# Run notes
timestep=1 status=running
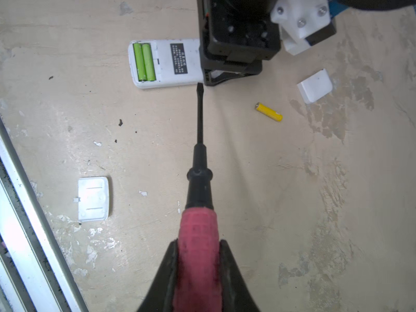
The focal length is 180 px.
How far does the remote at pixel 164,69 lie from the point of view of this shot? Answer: Maybe 220 millimetres.
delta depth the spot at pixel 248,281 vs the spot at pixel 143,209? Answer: Estimated 39 millimetres.
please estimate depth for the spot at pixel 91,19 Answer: Close to 210 millimetres.
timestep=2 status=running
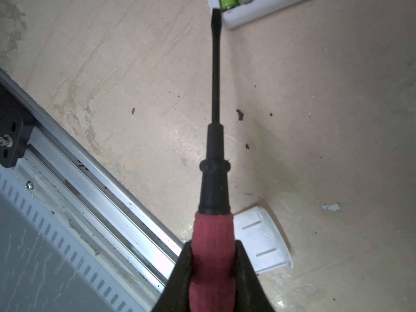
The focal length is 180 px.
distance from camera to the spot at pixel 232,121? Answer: Somewhere near 130 millimetres.
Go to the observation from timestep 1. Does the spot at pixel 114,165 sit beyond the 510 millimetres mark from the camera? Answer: No
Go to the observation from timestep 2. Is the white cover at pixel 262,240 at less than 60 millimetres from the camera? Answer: No
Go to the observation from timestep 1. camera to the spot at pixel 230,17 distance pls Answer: About 142 millimetres.
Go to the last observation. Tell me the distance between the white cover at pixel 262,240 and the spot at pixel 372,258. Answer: I get 74 millimetres.
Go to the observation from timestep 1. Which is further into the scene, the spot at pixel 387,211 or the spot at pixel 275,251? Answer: The spot at pixel 387,211 is further.
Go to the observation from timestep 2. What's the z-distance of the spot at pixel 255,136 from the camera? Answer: I'd say 128 millimetres.
